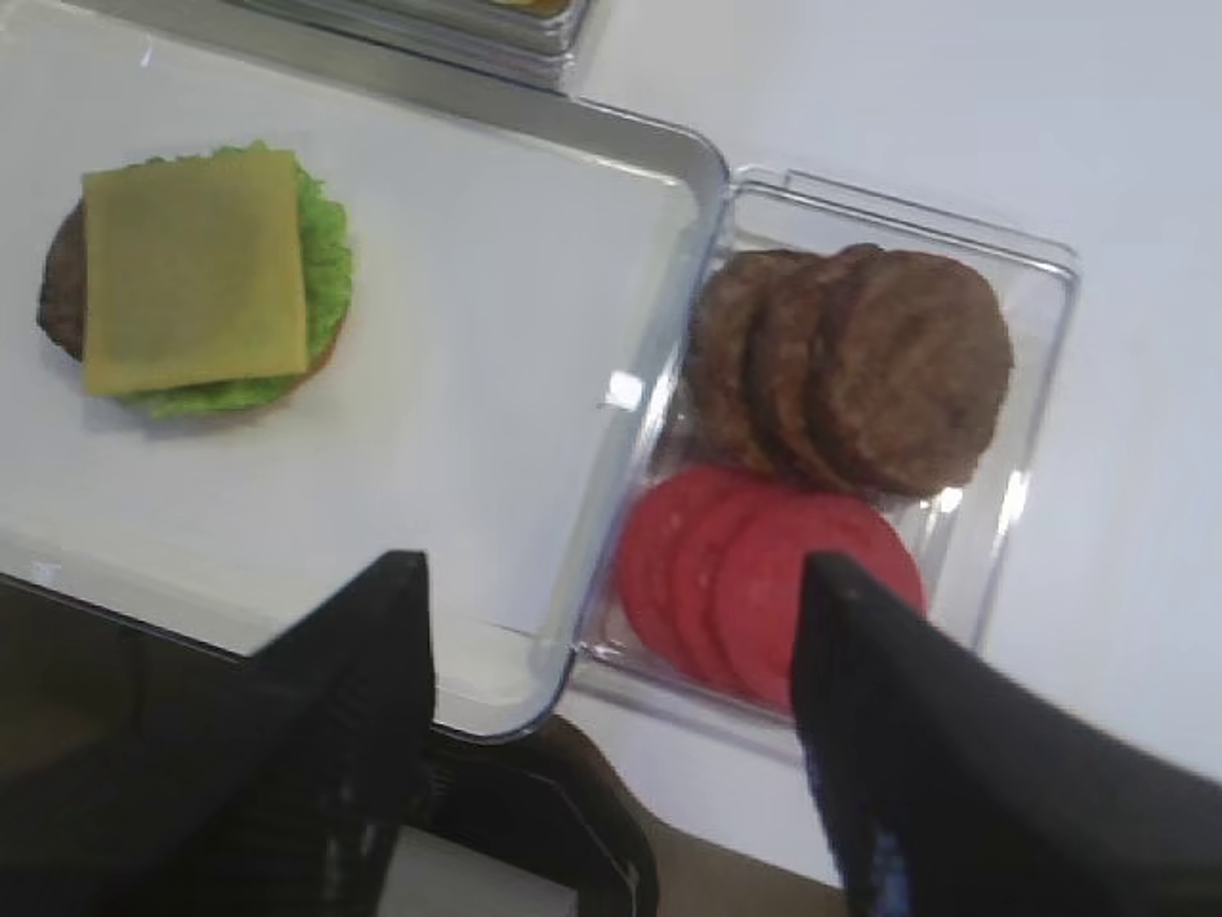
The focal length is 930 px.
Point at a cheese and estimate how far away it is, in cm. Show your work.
Location: (197, 287)
Edges: (181, 161), (198, 383)
Apparent size = sqrt((198 - 181)**2 + (383 - 161)**2) = 223 px
Actual size ~ 9.1 cm
Distance = focal length * actual size / apparent size = 930 * 9.1 / 223 = 38.0 cm
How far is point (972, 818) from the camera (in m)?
0.067
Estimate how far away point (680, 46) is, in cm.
42.1
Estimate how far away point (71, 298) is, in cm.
36.0
